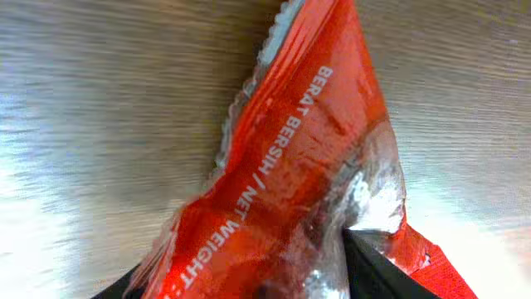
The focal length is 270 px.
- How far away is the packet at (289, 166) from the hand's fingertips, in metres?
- Straight-line range from the fingertips to the packet at (289, 166): 0.04 metres.
